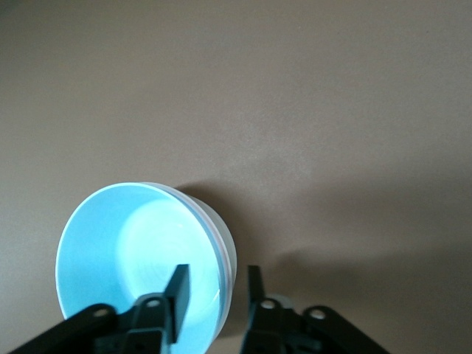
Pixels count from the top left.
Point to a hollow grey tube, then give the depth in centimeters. There isn't a hollow grey tube in this view.
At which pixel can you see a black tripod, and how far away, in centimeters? This image doesn't seem to have a black tripod in it.
